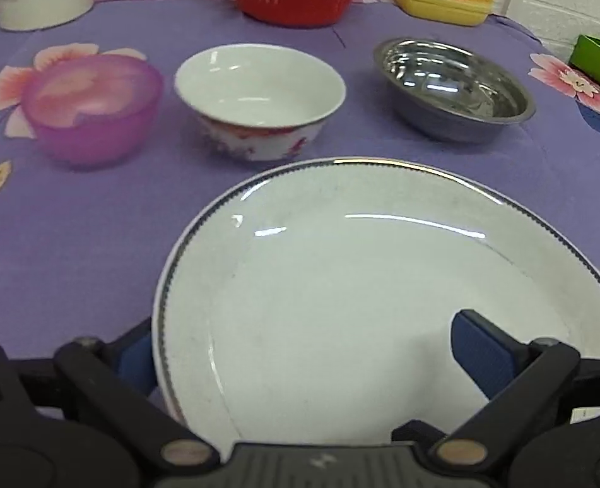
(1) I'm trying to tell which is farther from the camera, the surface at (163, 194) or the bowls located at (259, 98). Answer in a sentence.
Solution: Between the surface at (163, 194) and the bowls located at (259, 98), the one lying at greater depth is the bowls located at (259, 98).
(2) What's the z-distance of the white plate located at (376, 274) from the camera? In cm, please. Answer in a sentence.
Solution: The distance from the camera to the white plate located at (376, 274) is 17.1 cm.
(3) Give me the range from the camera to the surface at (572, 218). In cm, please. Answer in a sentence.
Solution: The surface at (572, 218) is at a depth of 32.1 cm.
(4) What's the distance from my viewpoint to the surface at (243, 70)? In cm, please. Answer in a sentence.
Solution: Along the camera's viewing axis, the surface at (243, 70) is 33.0 cm out.
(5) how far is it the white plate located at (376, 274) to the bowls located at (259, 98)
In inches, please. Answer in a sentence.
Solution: The distance from the white plate located at (376, 274) to the bowls located at (259, 98) is 8.5 in.
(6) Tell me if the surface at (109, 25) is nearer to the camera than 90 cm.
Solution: Yes.
